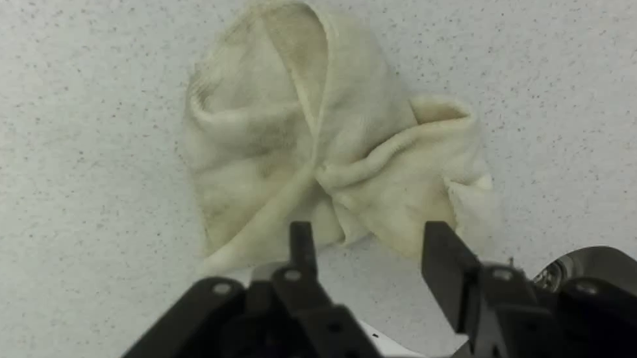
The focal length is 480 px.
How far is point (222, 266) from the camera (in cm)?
32.0
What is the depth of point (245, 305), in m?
0.120
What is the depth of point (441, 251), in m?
0.151
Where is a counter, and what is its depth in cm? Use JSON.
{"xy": [24, 183], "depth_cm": 29.7}
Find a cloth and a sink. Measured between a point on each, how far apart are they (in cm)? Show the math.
Cloth: pixel (341, 144), depth ≈ 25.9 cm
Sink: pixel (614, 267), depth ≈ 37.4 cm
Offset across the image ≈ 24.4 cm
Depth offset = 37.4 - 25.9 = 11.5 cm
Straight-line distance = sqrt(offset across the image^2 + depth offset^2) = sqrt(24.4^2 + 11.5^2) = 27.0 cm
